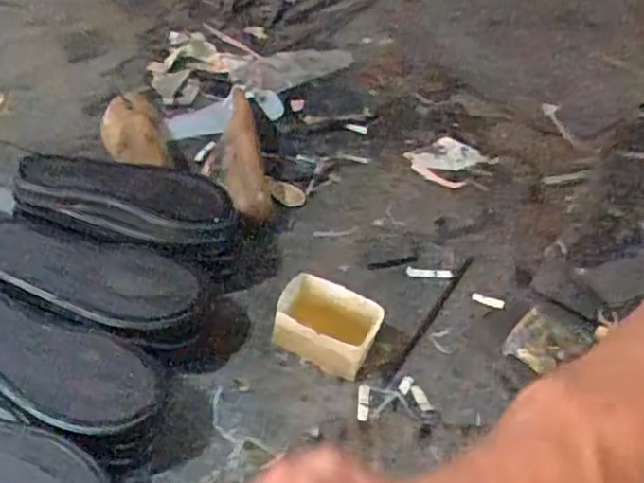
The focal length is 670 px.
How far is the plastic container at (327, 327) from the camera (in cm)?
68.6
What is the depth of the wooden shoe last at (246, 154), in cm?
85.9
